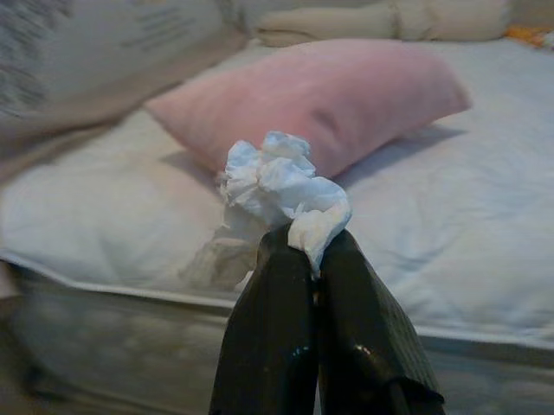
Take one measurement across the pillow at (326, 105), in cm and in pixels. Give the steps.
Physical span ≈ 37.1 cm
Edges: (194, 152), (446, 64)
Apparent span = √((446 - 194)² + (152 - 64)²) = 267 px
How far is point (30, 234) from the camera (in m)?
0.43
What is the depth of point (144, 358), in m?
0.47
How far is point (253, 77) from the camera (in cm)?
40.8
